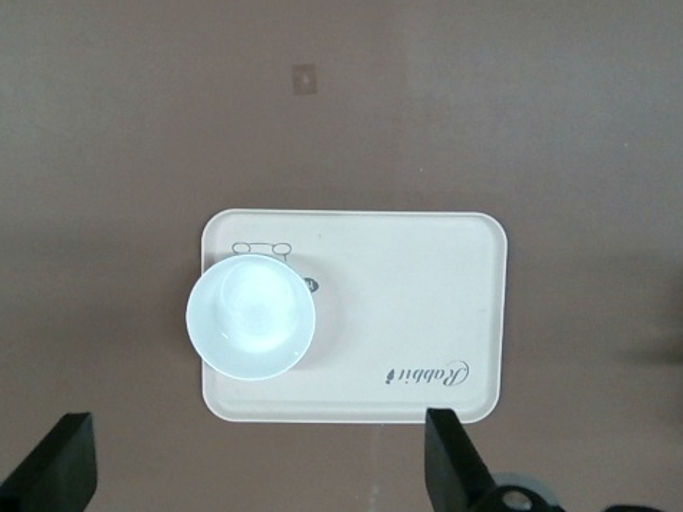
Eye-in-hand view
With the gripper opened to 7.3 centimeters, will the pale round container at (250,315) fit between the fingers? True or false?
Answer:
false
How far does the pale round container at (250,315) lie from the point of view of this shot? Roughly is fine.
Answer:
I'd estimate 55 centimeters.
